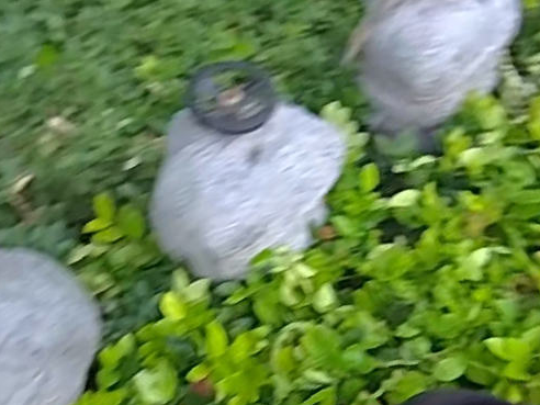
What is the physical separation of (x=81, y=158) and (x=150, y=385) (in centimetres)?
43.5

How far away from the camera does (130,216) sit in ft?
3.671

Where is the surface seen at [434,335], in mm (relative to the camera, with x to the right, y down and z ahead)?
(236, 191, 967)

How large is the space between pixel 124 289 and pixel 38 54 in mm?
590

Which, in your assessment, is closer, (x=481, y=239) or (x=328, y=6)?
(x=481, y=239)

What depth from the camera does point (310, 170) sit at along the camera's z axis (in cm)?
103.2

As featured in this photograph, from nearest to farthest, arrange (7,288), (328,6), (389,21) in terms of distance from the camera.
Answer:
1. (7,288)
2. (389,21)
3. (328,6)

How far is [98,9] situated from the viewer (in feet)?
5.071

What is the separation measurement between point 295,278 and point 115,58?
2.378 feet

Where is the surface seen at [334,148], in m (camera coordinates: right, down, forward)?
(0.102, -0.085, 1.070)

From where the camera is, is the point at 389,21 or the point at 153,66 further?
the point at 153,66

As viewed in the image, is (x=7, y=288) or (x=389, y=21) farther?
(x=389, y=21)

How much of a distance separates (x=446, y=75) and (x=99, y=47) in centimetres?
73.0

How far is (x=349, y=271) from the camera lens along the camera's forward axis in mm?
1053

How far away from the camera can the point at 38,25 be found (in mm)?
1472

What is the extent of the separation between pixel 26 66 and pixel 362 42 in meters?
0.673

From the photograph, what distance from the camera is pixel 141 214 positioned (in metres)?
1.128

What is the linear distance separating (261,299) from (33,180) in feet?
1.580

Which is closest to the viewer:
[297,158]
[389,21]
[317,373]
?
[317,373]

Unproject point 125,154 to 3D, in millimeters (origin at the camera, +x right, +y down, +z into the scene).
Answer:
(-273, -91, 1283)

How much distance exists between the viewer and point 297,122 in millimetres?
1054

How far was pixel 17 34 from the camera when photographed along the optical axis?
4.693ft

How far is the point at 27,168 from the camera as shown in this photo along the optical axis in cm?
121.7
